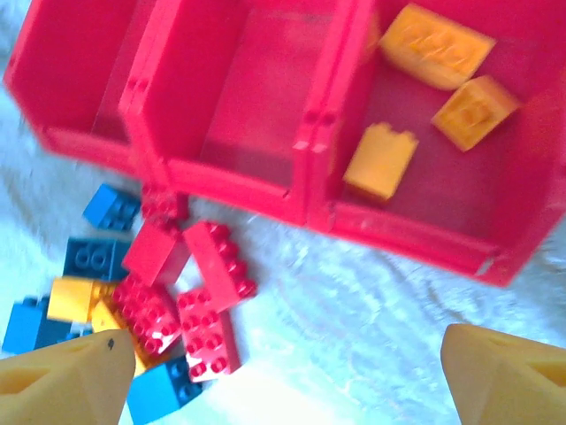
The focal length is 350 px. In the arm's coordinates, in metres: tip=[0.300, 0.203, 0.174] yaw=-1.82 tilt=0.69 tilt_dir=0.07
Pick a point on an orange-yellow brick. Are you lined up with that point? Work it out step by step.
Orange-yellow brick: pixel (440, 52)
Spot straight below the gripper: (344, 307)
Offset right in the picture ≈ 0.076 m
Offset up in the picture ≈ 0.164 m
Picture right, in the arm's axes = (cos(yaw), sin(yaw)) = (cos(-1.82), sin(-1.82)) = (-0.247, -0.969)
Picture up, in the arm's axes = (-sin(yaw), cos(yaw)) = (0.969, -0.247)
Move = offset right · picture right + offset up · picture up = 0.076 · (-0.247, -0.969) + 0.164 · (0.969, -0.247) = (0.140, -0.114) m
New position = tip + move = (0.300, 0.203) + (0.140, -0.114) = (0.440, 0.089) m
Length of the move = √(0.140² + (-0.114)²) = 0.181 m
Lined up (within 0.02 m)? 0.181 ≥ 0.02, so no
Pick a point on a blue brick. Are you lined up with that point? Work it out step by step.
Blue brick: pixel (160, 391)
Spot straight below the gripper: (344, 307)
Offset right in the picture ≈ -0.125 m
Offset up in the picture ≈ -0.055 m
Picture right, in the arm's axes = (cos(yaw), sin(yaw)) = (cos(-1.82), sin(-1.82)) = (-0.247, -0.969)
Picture up, in the arm's axes = (-sin(yaw), cos(yaw)) = (0.969, -0.247)
Move = offset right · picture right + offset up · picture up = -0.125 · (-0.247, -0.969) + (-0.055) · (0.969, -0.247) = (-0.022, 0.135) m
New position = tip + move = (0.300, 0.203) + (-0.022, 0.135) = (0.278, 0.338) m
Length of the move = √((-0.022)² + 0.135²) = 0.137 m
Lined up (within 0.02 m)? 0.137 ≥ 0.02, so no
